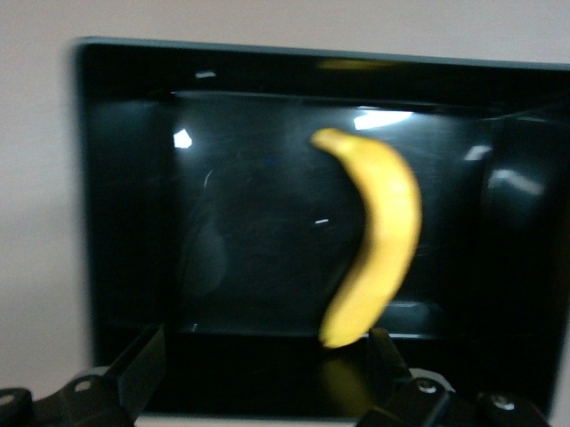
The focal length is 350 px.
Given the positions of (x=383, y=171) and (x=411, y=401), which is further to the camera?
(x=383, y=171)

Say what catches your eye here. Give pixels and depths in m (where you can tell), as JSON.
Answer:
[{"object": "banana", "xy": [378, 241], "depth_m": 0.272}, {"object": "tray", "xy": [124, 222]}]

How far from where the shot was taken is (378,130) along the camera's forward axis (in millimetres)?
296

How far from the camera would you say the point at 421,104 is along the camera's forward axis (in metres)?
0.292

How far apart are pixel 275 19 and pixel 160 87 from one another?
0.354 feet

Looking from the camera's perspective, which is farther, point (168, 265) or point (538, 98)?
point (168, 265)

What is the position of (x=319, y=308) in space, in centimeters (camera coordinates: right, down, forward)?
(2.9, 8.5, 32.2)

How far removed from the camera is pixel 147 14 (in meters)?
0.275

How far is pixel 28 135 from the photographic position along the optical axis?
0.290m

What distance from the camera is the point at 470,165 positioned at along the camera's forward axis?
0.993ft

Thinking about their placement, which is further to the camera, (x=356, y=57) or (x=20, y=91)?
(x=20, y=91)

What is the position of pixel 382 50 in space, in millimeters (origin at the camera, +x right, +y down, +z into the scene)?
(78, -138, 284)

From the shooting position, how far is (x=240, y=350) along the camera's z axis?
30.8 cm

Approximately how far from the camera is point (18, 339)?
32.3 centimetres

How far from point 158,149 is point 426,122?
22.9 cm

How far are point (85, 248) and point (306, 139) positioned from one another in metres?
0.186

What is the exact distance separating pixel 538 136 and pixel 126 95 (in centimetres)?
31.0

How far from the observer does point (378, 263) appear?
0.900 feet
